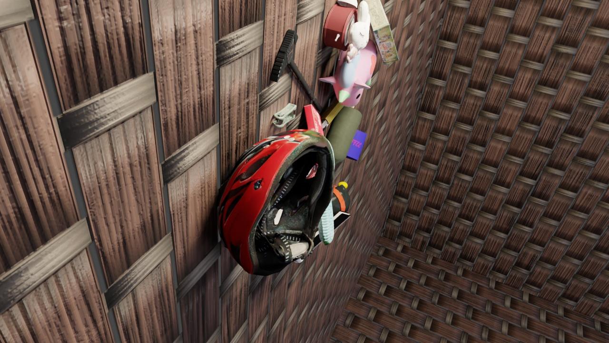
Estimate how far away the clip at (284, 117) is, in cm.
86.3
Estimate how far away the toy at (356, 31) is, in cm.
93.9
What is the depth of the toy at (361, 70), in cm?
105.9
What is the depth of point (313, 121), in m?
0.987
